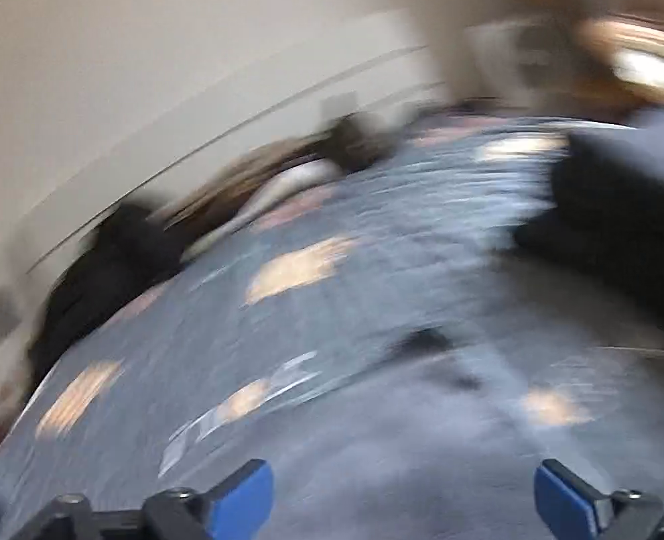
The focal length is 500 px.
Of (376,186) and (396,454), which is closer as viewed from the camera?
(396,454)

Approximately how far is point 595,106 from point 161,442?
1.276m

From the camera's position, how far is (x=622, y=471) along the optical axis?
221 millimetres

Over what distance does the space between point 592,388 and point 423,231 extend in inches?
17.63

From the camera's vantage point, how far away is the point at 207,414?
558mm

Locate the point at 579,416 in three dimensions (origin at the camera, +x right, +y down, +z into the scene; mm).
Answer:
(153, 88, 274)

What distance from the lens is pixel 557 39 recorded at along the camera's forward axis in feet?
5.170

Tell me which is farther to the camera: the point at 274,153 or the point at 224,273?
the point at 274,153

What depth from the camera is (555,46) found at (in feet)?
5.210

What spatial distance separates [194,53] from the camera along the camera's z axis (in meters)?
1.722

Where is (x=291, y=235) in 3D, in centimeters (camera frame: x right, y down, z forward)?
(-9.4, -7.9, 114.4)

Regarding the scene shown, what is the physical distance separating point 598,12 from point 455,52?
22.92 inches

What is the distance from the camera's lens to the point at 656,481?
0.662 ft

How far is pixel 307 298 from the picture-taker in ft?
2.408

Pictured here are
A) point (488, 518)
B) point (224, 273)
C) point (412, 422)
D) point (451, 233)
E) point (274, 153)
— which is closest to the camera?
point (488, 518)

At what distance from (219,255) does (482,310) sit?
988 mm

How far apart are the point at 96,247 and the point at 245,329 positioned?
1.071m

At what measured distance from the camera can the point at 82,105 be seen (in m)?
1.704

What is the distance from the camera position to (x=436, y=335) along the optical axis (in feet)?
1.336

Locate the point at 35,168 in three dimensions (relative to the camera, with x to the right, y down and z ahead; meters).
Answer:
(-1.194, -0.446, 1.728)

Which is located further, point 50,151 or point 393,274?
point 50,151

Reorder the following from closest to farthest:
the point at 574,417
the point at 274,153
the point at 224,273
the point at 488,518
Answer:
the point at 488,518 < the point at 574,417 < the point at 224,273 < the point at 274,153

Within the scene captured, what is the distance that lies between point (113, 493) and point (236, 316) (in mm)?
390
